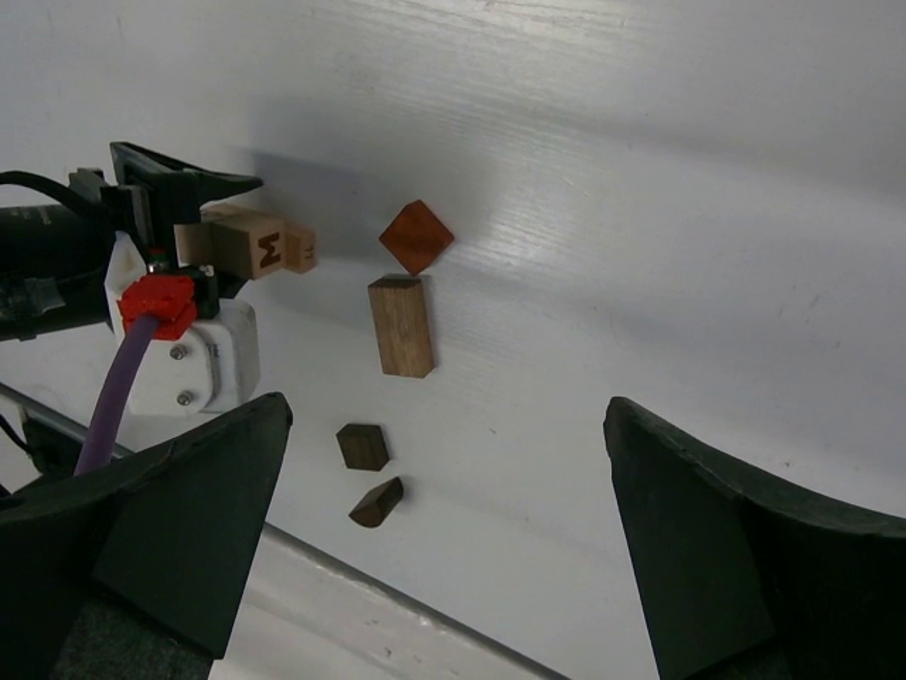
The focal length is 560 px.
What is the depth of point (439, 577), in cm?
43.6
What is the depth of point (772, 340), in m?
0.265
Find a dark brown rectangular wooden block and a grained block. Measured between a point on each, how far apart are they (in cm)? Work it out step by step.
Dark brown rectangular wooden block: pixel (363, 446), depth ≈ 39.0 cm
Grained block: pixel (416, 237), depth ≈ 30.4 cm
Gap across the image ≈ 13.9 cm
Depth gap = 39.0 − 30.4 = 8.6 cm
Total distance = √(gap across the image² + depth gap²) = √(13.9² + 8.6²) = 16.3 cm
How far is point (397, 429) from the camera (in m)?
0.389
